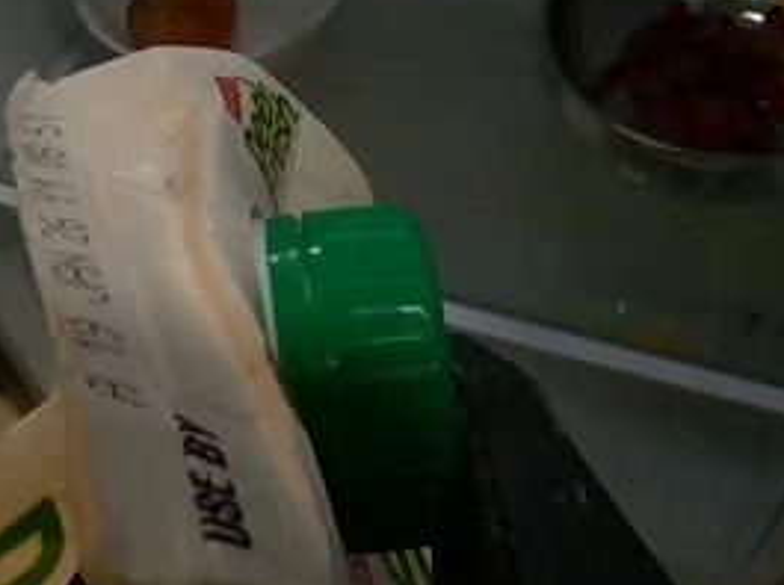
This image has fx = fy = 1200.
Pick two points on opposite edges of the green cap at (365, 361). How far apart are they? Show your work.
Real size: about 2.6 cm
Edge pixels: (342, 207), (393, 549)
Apparent size = sqrt((393 - 342)^2 + (549 - 207)^2) = 346 px
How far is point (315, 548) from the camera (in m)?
0.071
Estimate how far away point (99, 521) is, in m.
0.068
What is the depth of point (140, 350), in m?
0.076
